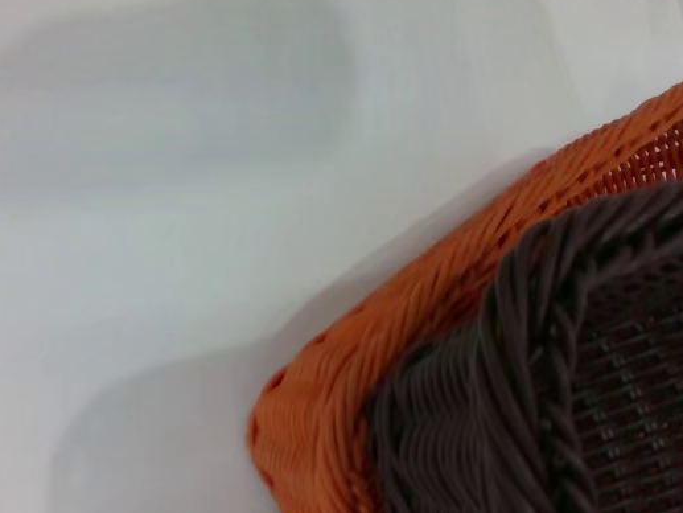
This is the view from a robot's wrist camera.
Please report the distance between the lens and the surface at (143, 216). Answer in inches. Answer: 11.1 in
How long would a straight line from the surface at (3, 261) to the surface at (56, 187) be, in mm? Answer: 29 mm
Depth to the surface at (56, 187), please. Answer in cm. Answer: 26.2 cm
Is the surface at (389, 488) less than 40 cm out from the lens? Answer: Yes
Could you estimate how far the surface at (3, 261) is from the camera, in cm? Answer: 25.3 cm
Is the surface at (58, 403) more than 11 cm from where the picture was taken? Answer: Yes
